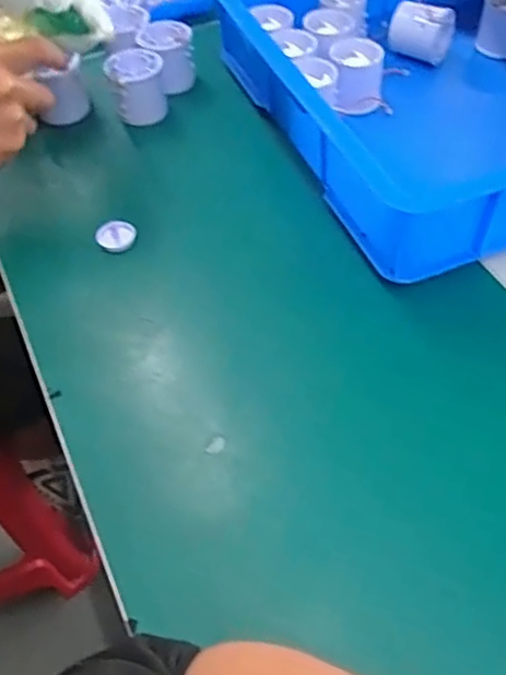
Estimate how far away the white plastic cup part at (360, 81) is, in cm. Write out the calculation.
Edges: (356, 37), (356, 115)
Actual size ≈ 7.6 cm
Apparent size = 115 − 37 = 78 px
Focal length ≈ 660 px
Depth = focal length × actual size / apparent size = 660 × 7.6 / 78 = 64.3 cm
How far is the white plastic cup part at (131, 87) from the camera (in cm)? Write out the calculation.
Edges: (135, 47), (135, 127)
Actual size ≈ 7.8 cm
Apparent size = 127 − 47 = 80 px
Depth = focal length × actual size / apparent size = 660 × 7.8 / 80 = 64.3 cm
